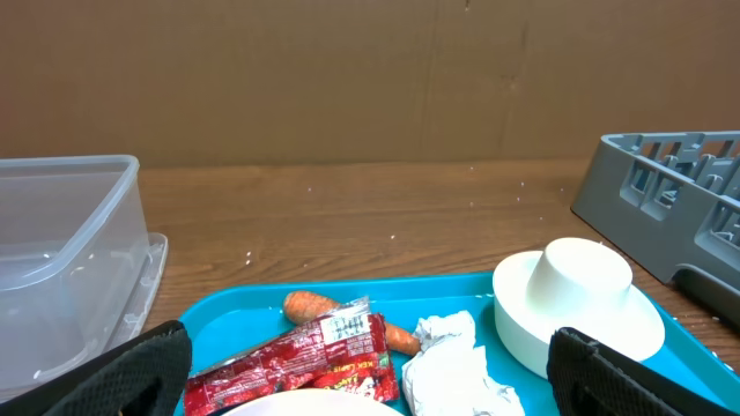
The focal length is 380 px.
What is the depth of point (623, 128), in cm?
68.1
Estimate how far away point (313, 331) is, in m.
0.26
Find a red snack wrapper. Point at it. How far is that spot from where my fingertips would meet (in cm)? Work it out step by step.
Where the fingertips would meet: pixel (367, 342), depth ≈ 9.5 cm
Red snack wrapper: pixel (327, 356), depth ≈ 26.4 cm
Ahead = object depth − fingertip depth = 26.4 − 9.5 = 16.9 cm
Right of the fingertips ≈ -2.9 cm
Down from the fingertips ≈ 7.0 cm
Distance = √(ahead² + right² + down²) = √(16.9² + (-2.9)² + 7.0²) = 18.5 cm
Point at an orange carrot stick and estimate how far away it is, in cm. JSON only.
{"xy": [306, 305], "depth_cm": 30.3}
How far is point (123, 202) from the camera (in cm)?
30.0
